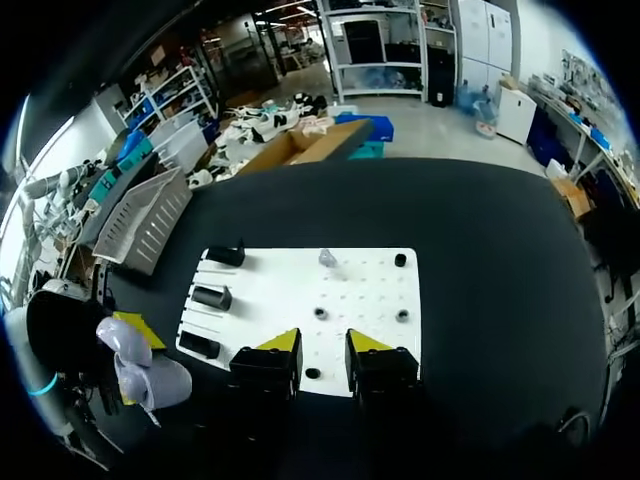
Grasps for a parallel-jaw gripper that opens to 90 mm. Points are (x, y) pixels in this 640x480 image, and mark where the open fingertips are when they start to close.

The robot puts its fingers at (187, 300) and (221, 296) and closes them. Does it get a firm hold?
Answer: No

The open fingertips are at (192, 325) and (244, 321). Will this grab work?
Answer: No

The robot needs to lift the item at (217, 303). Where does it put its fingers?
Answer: [[195, 304], [246, 298]]

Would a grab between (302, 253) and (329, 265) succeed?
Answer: No

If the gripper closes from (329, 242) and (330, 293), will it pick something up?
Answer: Yes

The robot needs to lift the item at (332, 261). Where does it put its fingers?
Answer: [[314, 274], [347, 261]]

